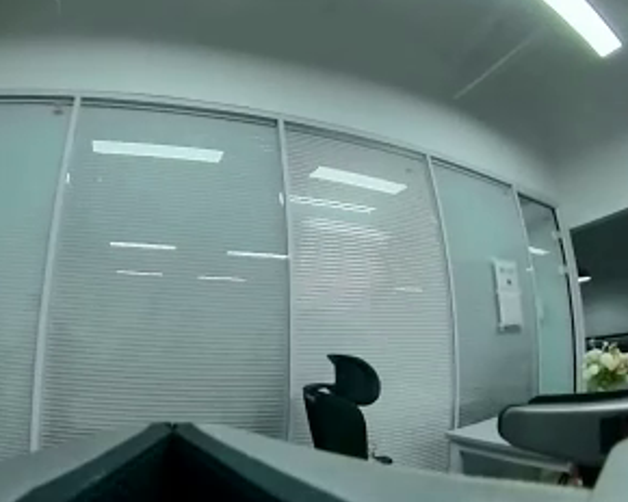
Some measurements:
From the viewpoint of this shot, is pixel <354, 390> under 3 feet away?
no
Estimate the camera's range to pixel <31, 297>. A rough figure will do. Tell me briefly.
The distance from the camera to pixel <31, 297> is 3 feet.
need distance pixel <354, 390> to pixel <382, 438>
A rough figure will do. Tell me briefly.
Pixel <354, 390> and pixel <382, 438> are 2 feet apart.
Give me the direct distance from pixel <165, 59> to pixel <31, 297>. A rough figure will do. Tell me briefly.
distance from pixel <165, 59> to pixel <31, 297> is roughly 5 feet
